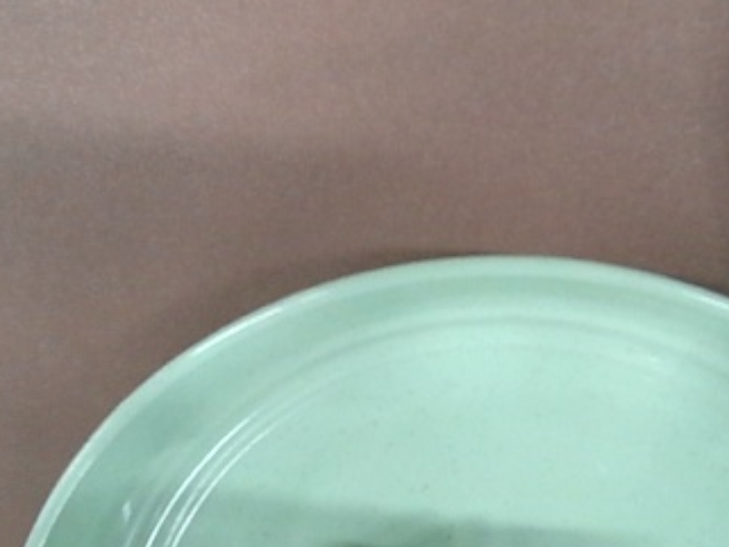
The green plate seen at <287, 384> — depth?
17.0 centimeters

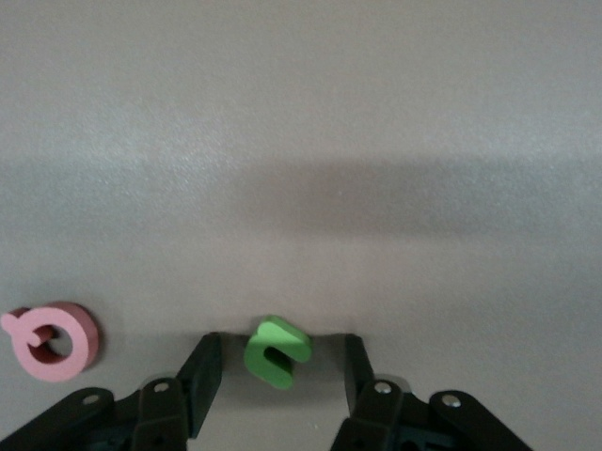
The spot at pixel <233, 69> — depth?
14.2 centimeters

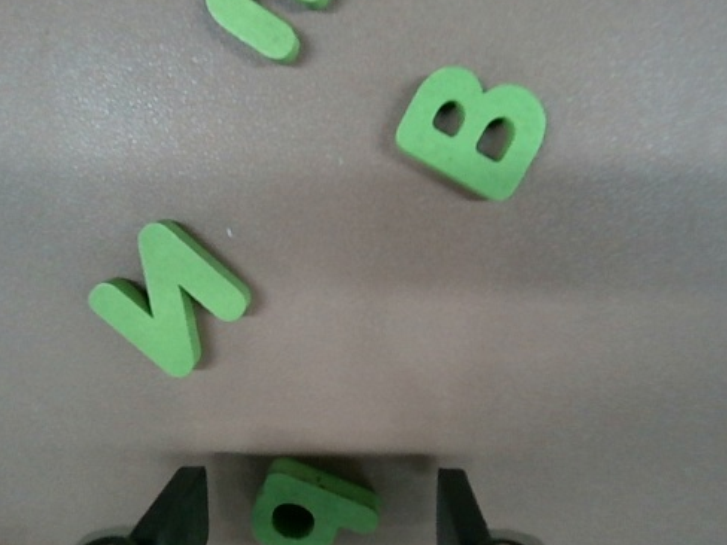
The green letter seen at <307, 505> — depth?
15.2 centimeters

